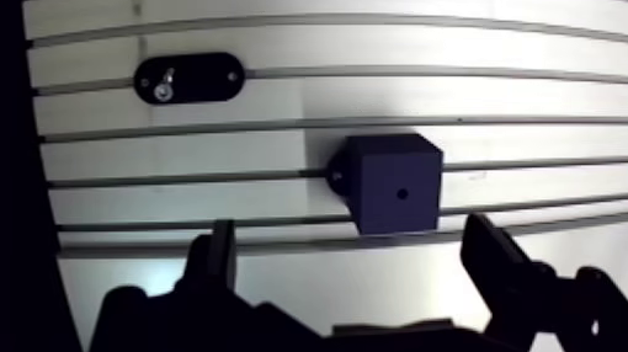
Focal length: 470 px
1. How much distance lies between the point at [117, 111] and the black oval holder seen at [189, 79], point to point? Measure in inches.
3.2
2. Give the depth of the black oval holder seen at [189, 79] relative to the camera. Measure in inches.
16.4
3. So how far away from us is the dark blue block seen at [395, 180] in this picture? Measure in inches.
15.9
